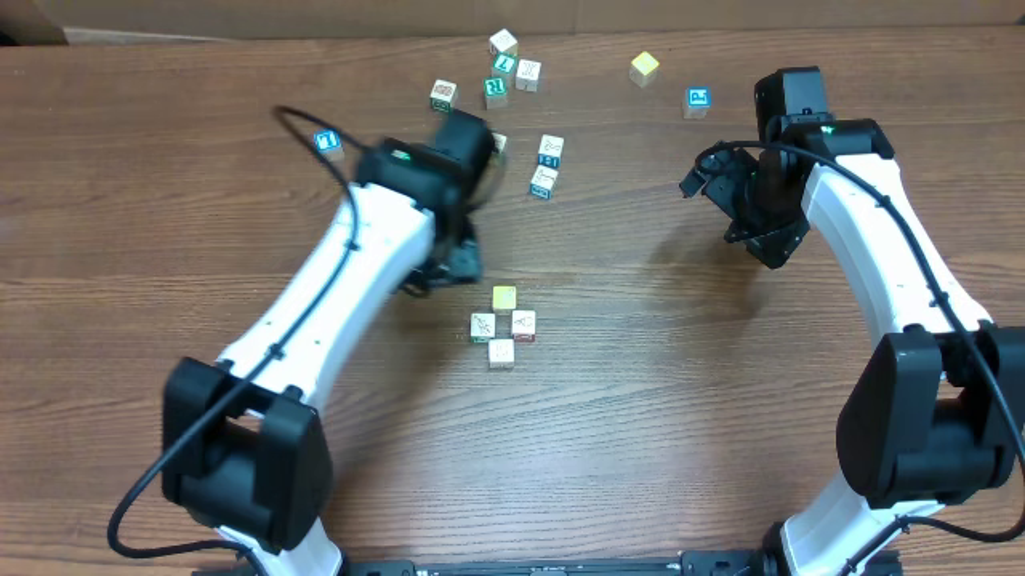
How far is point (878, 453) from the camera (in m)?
0.477
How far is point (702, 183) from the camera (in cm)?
80.2
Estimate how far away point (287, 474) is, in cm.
43.2
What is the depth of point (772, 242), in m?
0.775
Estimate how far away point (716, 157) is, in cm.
80.1
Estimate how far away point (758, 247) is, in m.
0.785
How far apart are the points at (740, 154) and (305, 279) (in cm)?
50.2
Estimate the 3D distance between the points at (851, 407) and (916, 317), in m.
0.080
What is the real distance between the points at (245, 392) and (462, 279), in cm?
31.2
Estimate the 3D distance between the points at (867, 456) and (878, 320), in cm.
9.3
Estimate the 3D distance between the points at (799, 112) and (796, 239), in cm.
18.1
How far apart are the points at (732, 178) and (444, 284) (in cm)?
32.6
